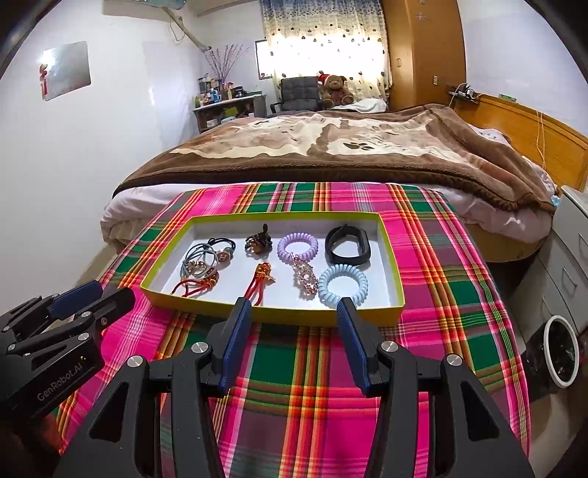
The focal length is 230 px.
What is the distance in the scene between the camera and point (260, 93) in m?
2.184

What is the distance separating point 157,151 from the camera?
159.1cm

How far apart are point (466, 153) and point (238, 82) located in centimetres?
253.6

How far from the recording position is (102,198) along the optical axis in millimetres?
1100

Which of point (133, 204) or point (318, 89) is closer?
point (133, 204)

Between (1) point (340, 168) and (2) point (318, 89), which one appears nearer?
(1) point (340, 168)

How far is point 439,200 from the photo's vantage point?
346 mm

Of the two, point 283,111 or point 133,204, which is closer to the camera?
point 133,204

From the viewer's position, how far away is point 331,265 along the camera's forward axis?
0.859 ft

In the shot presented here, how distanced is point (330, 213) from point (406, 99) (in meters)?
2.084

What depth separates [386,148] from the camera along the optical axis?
82.9 cm

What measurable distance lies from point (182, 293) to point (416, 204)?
383 mm

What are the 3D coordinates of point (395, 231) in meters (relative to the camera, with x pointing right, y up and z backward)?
(0.147, 0.022, -0.298)

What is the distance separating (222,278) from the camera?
26.2 cm

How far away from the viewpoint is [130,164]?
1.318 metres

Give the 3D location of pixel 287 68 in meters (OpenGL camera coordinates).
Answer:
(-0.055, 2.051, -2.010)

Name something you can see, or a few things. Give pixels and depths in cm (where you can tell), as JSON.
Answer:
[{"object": "black band", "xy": [347, 245]}, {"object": "purple coil tie", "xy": [298, 247]}, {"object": "crystal clip", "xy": [305, 278], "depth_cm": 24.4}, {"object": "brown bead bracelet", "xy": [259, 243]}, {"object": "light blue coil tie", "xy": [343, 285]}, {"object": "bin", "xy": [560, 351]}]

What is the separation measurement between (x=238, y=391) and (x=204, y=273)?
15.6 cm
